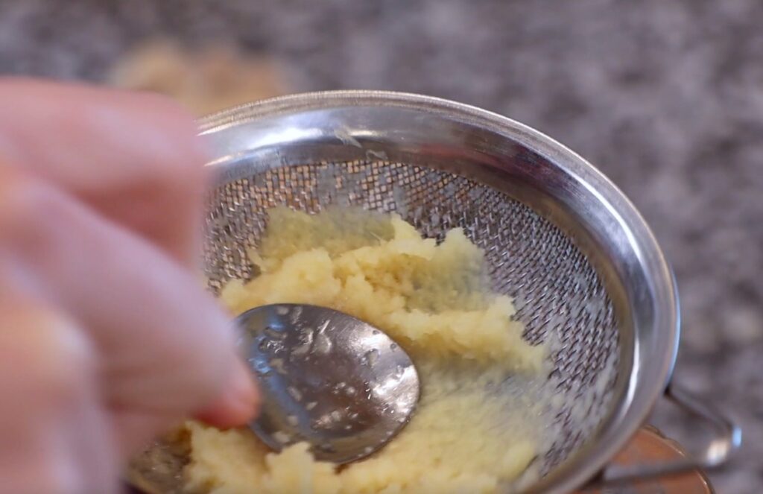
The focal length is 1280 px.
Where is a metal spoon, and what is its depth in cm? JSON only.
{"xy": [326, 380], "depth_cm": 27.2}
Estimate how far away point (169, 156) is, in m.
0.204
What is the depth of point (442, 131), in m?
0.299
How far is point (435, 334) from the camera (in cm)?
28.0
